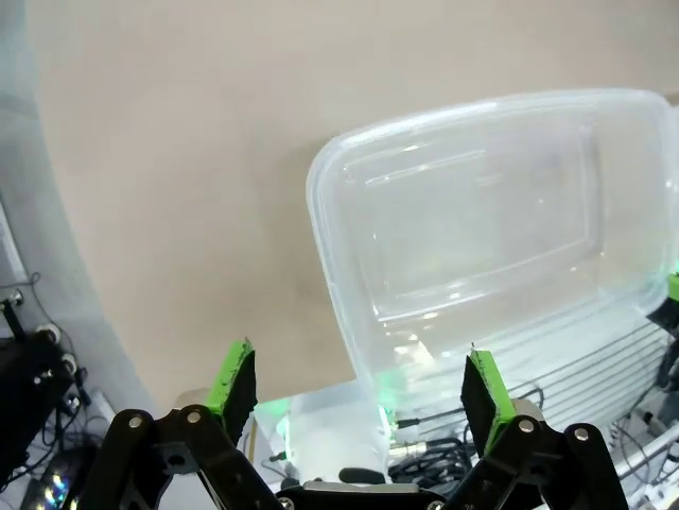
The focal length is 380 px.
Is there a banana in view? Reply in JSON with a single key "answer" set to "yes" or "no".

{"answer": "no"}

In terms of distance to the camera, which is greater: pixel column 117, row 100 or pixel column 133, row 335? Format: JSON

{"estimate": "pixel column 133, row 335"}

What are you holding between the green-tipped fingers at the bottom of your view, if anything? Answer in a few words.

Nothing, the gripper is open

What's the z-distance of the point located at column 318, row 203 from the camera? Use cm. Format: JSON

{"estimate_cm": 33.2}

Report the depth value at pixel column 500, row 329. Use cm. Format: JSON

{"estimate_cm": 39.1}

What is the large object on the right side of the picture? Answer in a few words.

A clear plastic container

